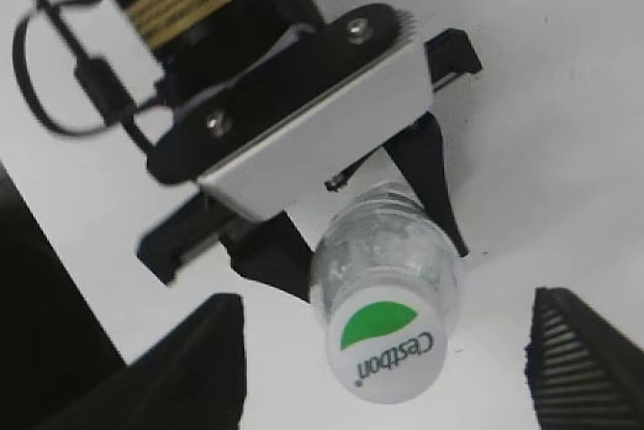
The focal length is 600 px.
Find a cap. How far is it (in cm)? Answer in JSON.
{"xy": [388, 334], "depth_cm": 14.9}
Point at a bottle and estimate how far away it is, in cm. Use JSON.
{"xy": [385, 282], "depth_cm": 15.4}
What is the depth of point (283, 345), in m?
0.34
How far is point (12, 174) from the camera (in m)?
0.34
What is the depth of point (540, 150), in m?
0.32
